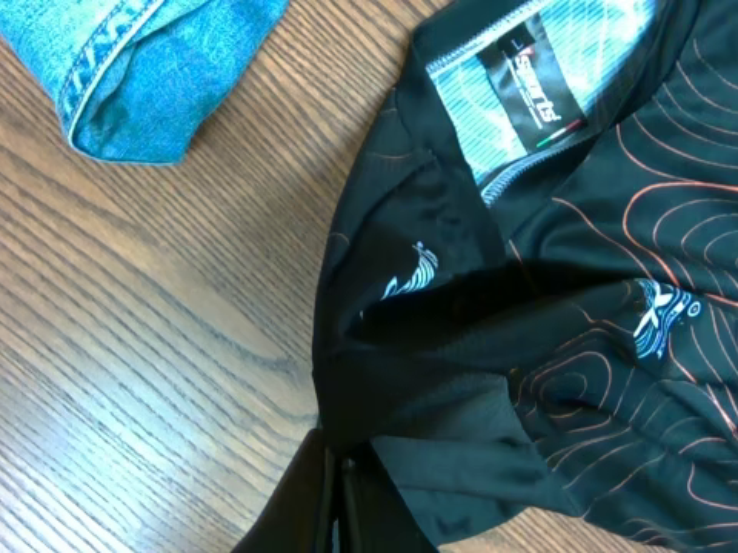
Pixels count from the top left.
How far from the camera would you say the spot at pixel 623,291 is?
0.224 meters
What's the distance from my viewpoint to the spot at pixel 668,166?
0.225 meters
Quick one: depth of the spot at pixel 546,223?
0.223 meters
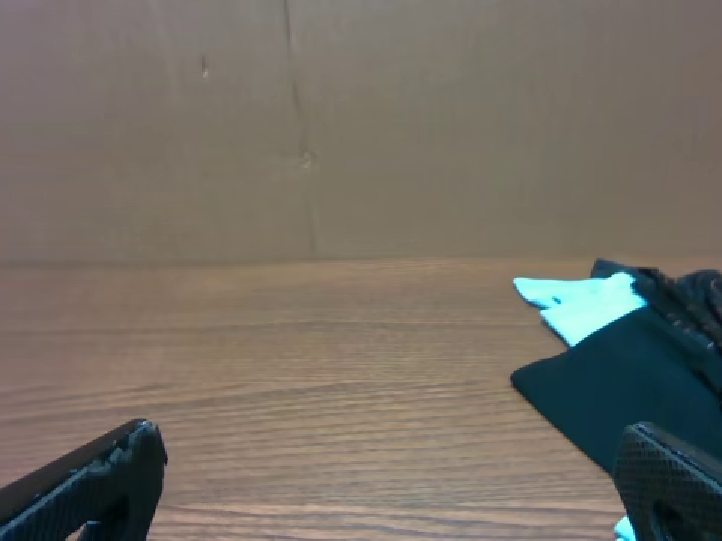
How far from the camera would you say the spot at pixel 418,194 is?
0.599 meters
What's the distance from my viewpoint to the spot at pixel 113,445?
0.082 meters
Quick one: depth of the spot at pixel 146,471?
0.091 meters
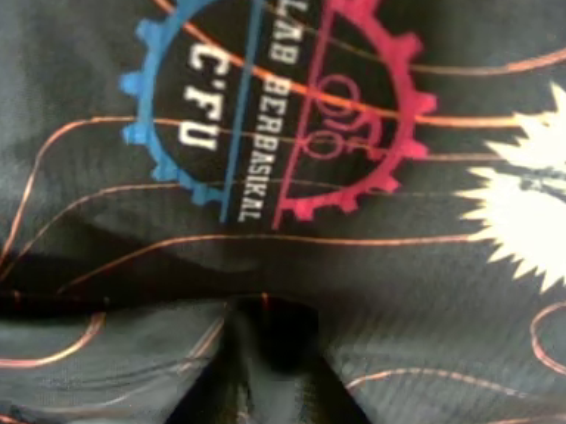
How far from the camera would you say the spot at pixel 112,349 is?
0.105 meters
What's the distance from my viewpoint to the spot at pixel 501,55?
0.073 meters
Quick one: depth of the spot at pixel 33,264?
0.094 meters
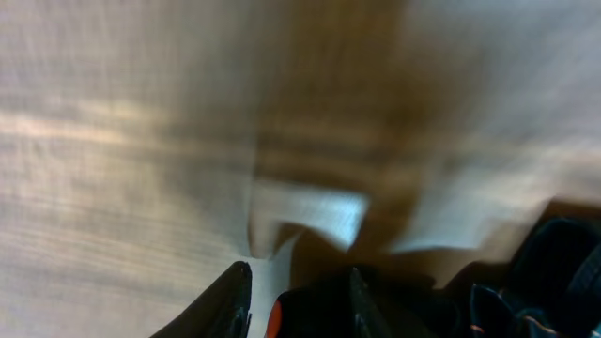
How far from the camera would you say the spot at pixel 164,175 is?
0.093 meters
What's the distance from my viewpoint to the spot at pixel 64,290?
0.136 meters
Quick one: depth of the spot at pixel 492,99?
0.066 meters
